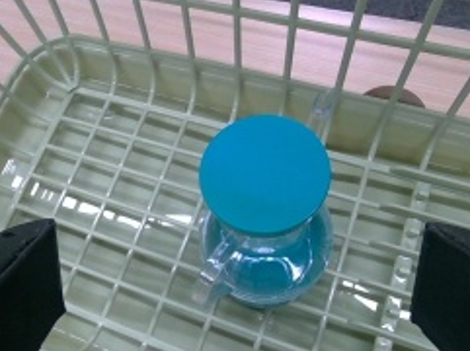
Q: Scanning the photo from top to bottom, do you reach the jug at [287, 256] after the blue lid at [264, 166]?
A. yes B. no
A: A
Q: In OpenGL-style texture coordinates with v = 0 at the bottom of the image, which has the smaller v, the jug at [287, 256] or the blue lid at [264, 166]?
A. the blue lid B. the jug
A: B
